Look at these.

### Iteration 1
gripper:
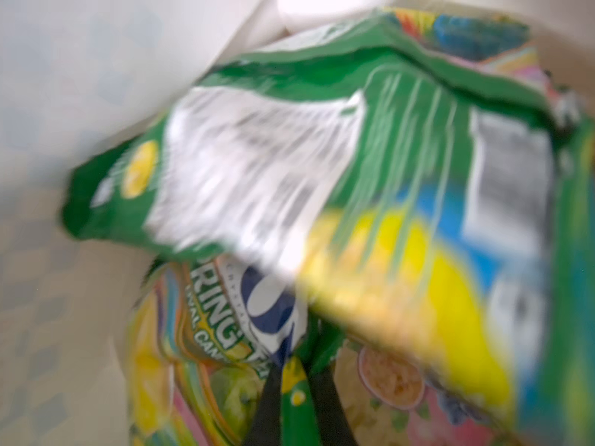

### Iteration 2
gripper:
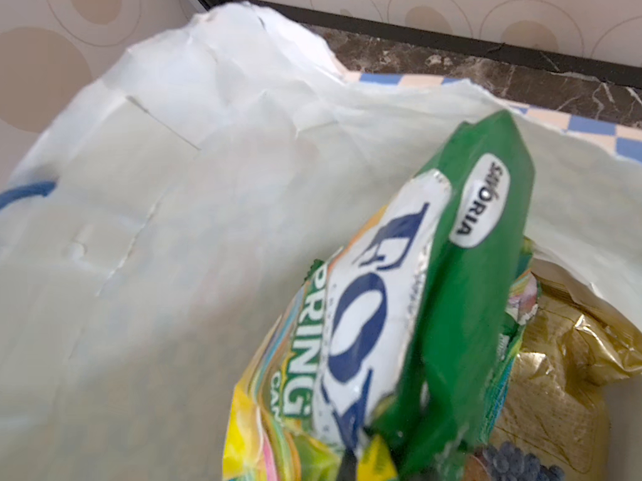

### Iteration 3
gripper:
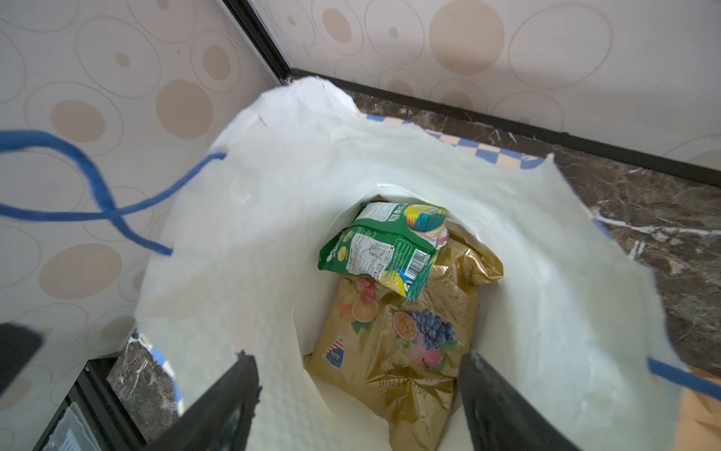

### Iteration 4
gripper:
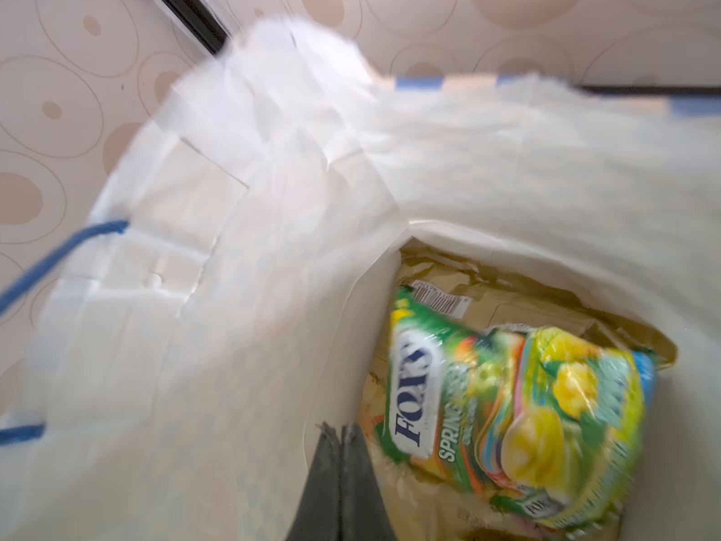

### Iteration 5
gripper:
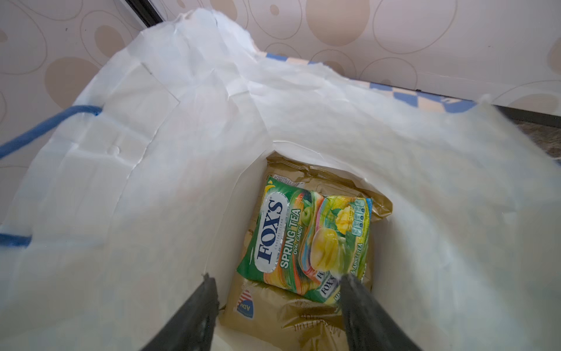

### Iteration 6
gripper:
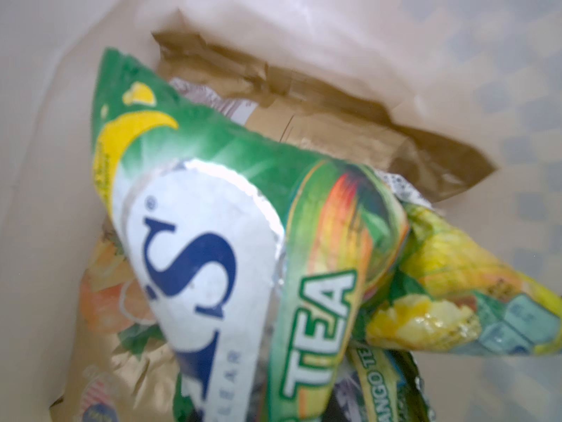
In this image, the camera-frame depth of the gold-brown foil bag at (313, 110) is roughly 0.132 m.
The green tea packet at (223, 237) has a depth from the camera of 0.045 m.
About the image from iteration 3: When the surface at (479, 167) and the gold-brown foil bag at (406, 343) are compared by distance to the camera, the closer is the surface at (479, 167).
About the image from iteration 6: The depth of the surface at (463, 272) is 0.064 m.
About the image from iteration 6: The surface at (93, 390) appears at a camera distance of 0.121 m.
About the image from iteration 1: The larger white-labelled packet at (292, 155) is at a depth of 0.053 m.
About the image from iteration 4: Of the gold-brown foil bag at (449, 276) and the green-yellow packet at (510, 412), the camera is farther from the gold-brown foil bag.
